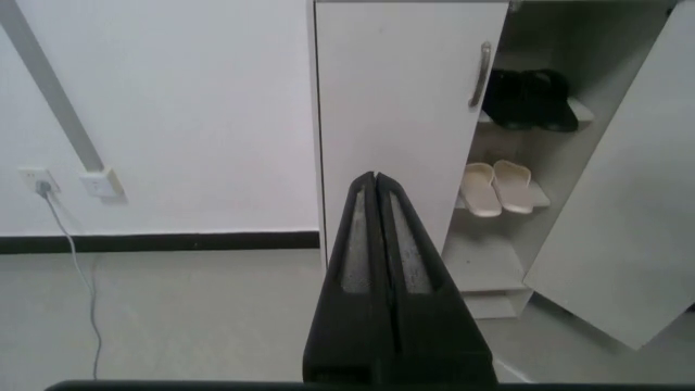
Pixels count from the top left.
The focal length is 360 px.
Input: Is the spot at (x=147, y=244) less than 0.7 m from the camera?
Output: no
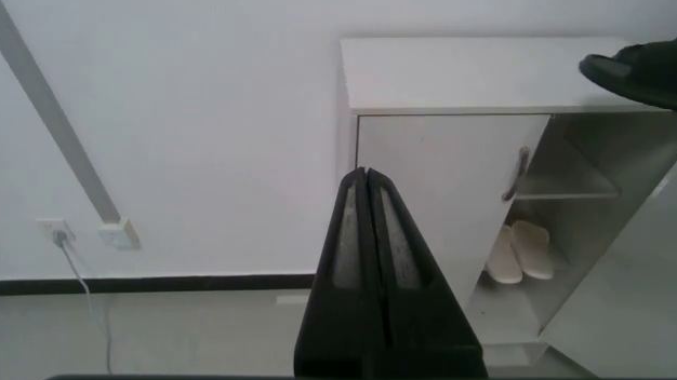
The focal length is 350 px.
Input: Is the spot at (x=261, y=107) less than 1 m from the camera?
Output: yes
